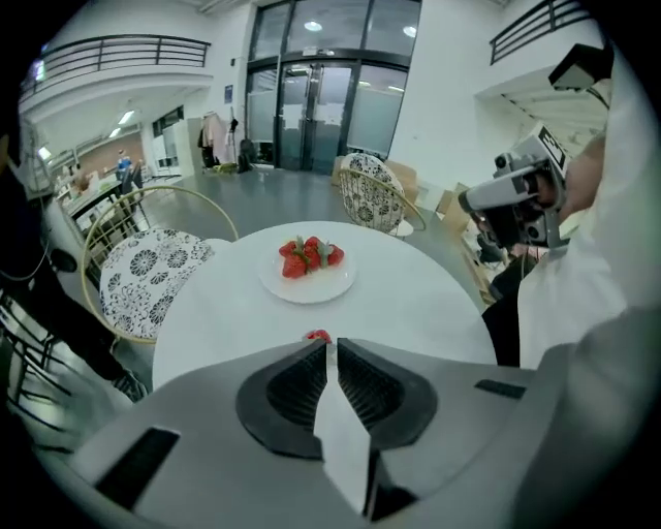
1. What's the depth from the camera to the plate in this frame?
0.7 feet
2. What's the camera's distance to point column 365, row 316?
0.6 feet
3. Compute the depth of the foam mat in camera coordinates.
The camera can't see the foam mat from here.
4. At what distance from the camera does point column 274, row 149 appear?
9.4 feet
